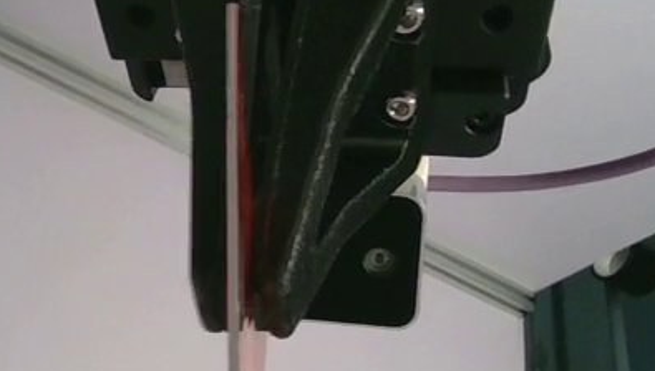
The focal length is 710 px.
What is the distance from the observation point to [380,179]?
5.73 inches

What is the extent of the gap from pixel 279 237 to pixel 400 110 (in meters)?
0.052

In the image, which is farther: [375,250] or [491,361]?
[491,361]

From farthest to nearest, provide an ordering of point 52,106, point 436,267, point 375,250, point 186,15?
point 436,267 → point 52,106 → point 375,250 → point 186,15

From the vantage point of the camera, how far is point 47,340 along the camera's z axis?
628mm

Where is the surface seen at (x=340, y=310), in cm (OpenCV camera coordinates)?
(0.3, 3.6, 20.6)

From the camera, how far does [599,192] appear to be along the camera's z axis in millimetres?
823

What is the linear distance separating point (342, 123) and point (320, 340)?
0.701 meters

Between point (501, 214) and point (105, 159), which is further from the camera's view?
point (501, 214)

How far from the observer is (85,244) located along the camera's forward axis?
698 mm

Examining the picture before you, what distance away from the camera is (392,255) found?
20.4cm

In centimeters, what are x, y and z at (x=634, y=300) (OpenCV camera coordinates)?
(117.5, 44.9, 290.5)

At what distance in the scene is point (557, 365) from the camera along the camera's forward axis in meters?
2.776

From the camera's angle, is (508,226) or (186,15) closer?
(186,15)

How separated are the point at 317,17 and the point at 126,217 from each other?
0.659 metres

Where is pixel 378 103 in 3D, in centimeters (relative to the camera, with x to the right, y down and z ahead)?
(1.0, -1.6, 14.4)

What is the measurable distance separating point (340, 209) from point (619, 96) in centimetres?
65.4

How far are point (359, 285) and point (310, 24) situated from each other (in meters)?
0.103

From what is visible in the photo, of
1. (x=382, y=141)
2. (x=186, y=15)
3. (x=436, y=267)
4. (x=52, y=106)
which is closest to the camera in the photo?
(x=186, y=15)

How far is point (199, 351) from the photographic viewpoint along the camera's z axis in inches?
27.72

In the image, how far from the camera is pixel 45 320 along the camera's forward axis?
2.092 feet

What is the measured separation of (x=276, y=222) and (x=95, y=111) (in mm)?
734

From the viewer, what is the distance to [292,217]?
4.24 inches
